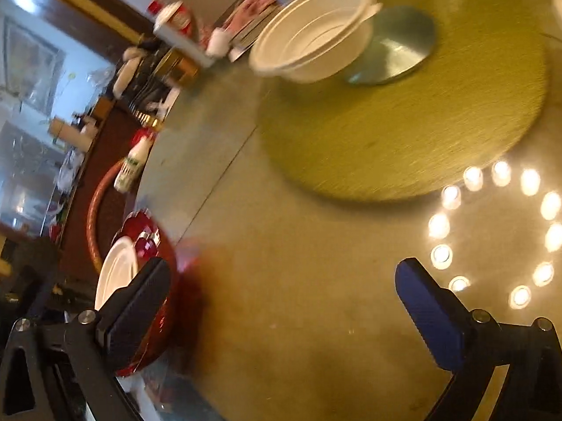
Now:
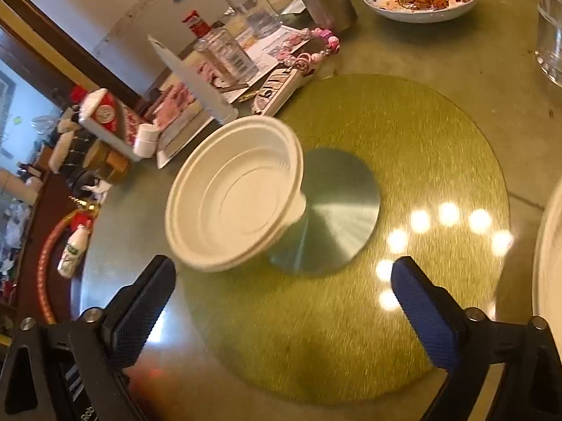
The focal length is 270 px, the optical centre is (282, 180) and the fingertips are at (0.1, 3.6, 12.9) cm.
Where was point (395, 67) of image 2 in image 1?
out of view
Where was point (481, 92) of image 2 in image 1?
out of view
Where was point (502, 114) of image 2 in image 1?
out of view
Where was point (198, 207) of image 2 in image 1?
[282, 49]
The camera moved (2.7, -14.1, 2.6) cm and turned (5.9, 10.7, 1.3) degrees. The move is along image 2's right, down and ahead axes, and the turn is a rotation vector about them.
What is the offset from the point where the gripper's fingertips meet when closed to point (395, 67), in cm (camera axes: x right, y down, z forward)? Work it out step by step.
Same point in image 1: out of view, so can't triangulate
Depth ~ 28.0 cm
Right of the camera ~ 13.5 cm
Down from the camera ~ -13.5 cm
From the fingertips = (right, down, depth) - fingertips = (13.5, -13.5, 28.0) - (0.1, 3.6, 12.9) = (13.4, -17.1, 15.1) cm
If I closed now, would that point be between the fingertips? no
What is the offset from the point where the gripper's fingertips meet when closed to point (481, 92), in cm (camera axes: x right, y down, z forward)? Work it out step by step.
Same point in image 1: out of view, so can't triangulate
Depth ~ 21.5 cm
Right of the camera ~ 20.8 cm
Down from the camera ~ -9.3 cm
From the fingertips = (right, down, depth) - fingertips = (20.8, -9.3, 21.5) - (0.1, 3.6, 12.9) = (20.7, -12.9, 8.6) cm
If I closed now, would that point be between the fingertips? no
